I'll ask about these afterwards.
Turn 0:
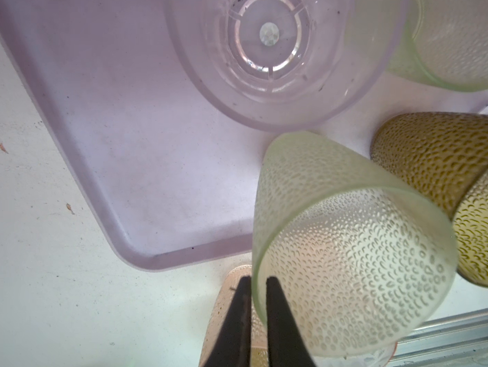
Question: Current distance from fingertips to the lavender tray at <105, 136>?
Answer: about 0.16 m

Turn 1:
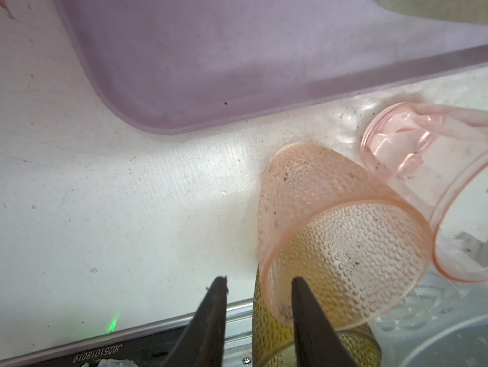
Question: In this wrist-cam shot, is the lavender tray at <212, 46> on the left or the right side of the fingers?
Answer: left

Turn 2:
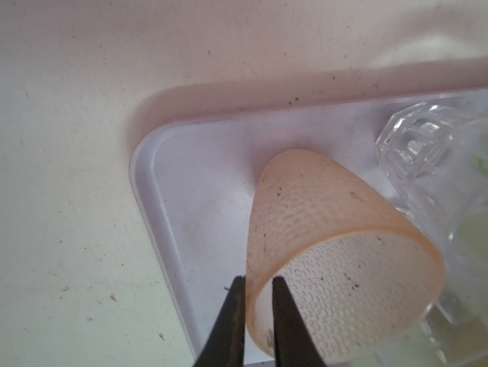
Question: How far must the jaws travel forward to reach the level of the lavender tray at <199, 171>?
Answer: about 0.06 m

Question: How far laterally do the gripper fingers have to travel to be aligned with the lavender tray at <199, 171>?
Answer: 0.03 m left

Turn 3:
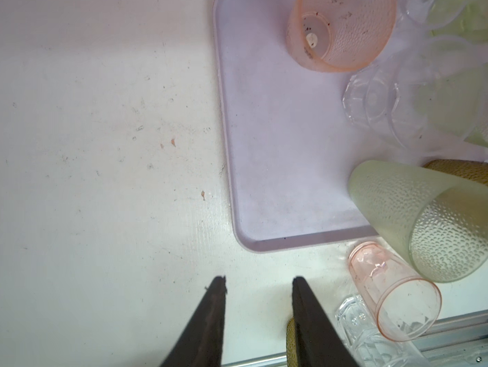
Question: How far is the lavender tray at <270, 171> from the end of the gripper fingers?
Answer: about 0.17 m

